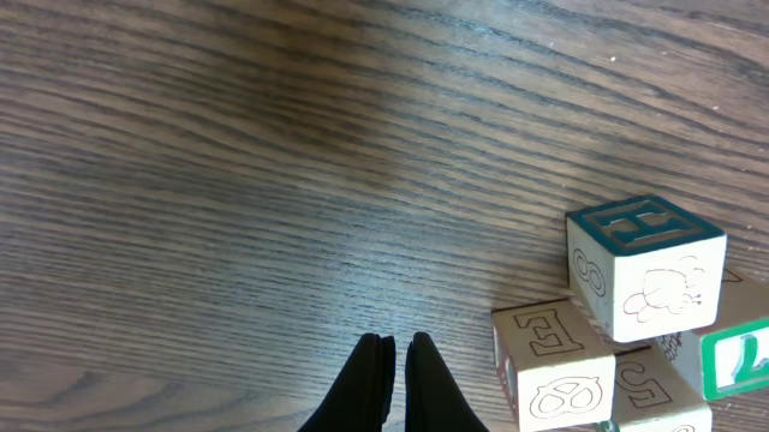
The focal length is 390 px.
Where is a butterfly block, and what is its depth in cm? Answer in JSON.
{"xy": [647, 250], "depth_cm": 10.3}
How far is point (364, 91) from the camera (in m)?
0.11
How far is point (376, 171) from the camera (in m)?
0.12
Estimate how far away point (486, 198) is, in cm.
12.7
